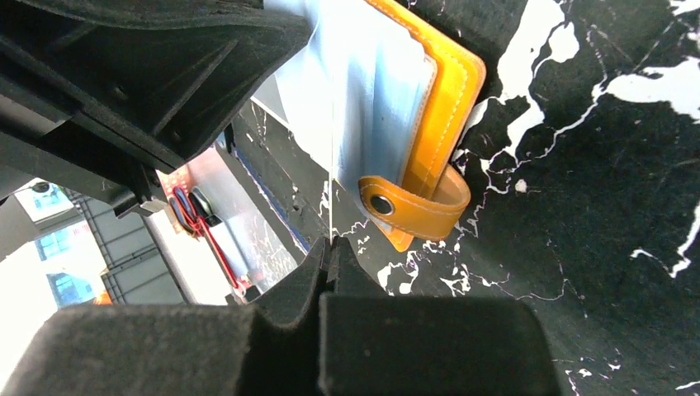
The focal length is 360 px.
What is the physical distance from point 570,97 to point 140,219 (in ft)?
8.798

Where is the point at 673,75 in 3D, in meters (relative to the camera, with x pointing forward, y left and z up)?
(0.073, -0.066, 0.026)

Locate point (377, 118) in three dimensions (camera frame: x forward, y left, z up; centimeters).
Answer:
(13.4, -1.0, 3.1)

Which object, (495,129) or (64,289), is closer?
(495,129)

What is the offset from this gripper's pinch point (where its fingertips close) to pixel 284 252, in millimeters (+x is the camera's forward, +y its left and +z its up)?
(247, 65, -38)

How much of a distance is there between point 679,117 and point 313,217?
0.228 metres

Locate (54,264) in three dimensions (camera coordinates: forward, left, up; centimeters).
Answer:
(229.8, 192.7, -40.7)

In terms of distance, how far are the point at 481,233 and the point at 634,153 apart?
6.1 centimetres

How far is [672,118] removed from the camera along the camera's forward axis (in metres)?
0.076

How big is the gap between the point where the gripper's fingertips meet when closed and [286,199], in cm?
17.5

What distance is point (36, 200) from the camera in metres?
2.427

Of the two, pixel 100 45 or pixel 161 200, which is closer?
pixel 100 45

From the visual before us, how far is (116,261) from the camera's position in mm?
2179

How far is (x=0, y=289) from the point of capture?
2.190m

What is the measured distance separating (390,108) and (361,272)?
0.061 meters

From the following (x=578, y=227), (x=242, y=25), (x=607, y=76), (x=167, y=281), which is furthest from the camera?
(x=167, y=281)

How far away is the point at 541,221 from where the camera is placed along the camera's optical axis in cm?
11.4

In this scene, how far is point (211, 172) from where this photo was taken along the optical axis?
547 mm

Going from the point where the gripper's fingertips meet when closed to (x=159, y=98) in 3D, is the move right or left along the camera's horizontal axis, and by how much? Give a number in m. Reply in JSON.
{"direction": "left", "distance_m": 0.062}

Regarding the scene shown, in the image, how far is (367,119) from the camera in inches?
5.44

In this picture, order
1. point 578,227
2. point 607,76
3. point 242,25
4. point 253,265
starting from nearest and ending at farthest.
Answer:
point 607,76
point 578,227
point 242,25
point 253,265

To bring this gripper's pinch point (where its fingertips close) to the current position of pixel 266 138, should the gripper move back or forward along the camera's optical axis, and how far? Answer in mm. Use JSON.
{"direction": "forward", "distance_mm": 133}

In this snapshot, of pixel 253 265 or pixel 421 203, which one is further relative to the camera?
pixel 253 265

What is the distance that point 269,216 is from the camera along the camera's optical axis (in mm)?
377

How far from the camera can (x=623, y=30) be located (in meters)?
0.076

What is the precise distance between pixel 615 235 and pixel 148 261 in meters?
2.514
